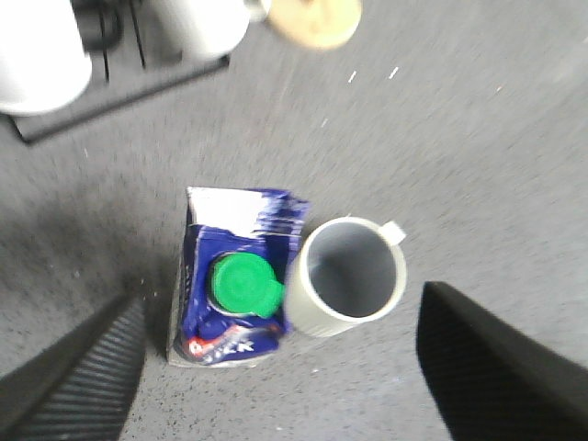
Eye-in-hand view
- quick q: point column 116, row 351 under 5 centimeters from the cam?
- No
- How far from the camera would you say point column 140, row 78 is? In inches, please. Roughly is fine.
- Around 19 inches
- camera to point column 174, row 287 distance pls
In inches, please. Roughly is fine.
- Around 16 inches
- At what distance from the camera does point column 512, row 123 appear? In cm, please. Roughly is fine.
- Around 56 centimeters
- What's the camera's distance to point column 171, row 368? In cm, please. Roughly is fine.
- Around 38 centimeters
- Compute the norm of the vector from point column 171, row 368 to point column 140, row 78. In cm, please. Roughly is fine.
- Around 30 centimeters
